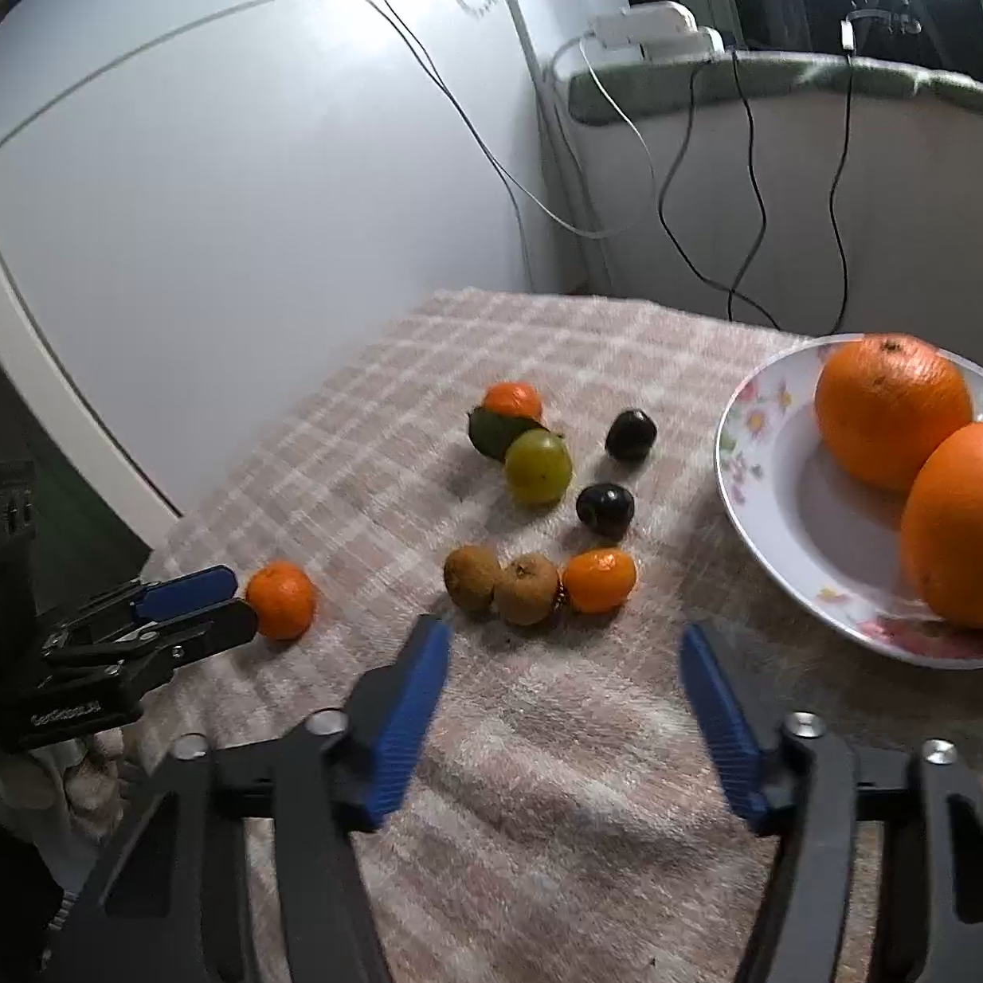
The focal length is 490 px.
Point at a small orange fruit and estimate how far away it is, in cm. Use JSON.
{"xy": [600, 580], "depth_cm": 18.4}
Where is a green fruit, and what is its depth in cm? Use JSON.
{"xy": [538, 466], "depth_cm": 22.7}
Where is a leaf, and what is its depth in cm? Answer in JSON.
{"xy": [496, 433], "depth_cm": 25.4}
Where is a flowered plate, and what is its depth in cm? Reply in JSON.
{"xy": [764, 494], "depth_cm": 18.5}
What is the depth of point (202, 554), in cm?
28.9
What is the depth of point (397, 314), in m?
0.485
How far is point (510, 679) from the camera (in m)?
0.181
